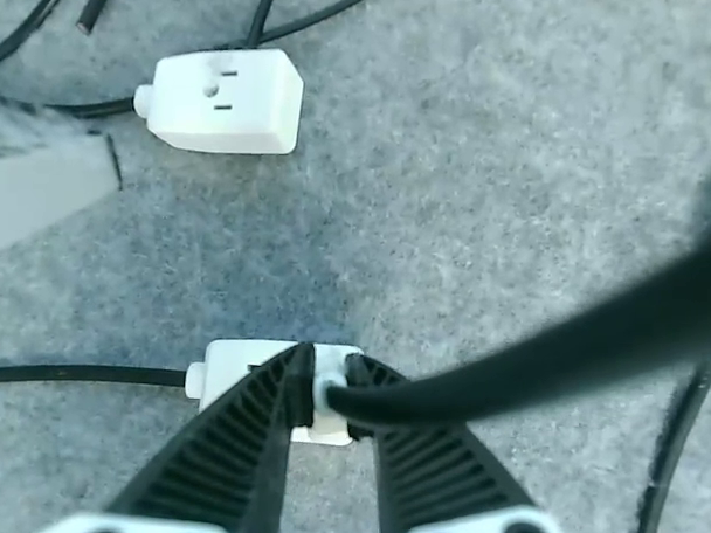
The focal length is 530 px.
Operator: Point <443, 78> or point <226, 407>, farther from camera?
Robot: Point <443, 78> is the more distant one.
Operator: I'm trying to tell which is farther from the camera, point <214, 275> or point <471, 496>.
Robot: That would be point <214, 275>.
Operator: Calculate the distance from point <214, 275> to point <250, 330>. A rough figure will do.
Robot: Close to 1 inch.
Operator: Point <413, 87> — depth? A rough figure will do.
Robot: Estimated at 8 inches.
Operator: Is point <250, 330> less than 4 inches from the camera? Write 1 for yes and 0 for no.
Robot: 0
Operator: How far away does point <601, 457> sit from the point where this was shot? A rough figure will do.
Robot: About 7 inches from the camera.
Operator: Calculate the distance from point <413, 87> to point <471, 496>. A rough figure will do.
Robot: Around 6 inches, point to point.
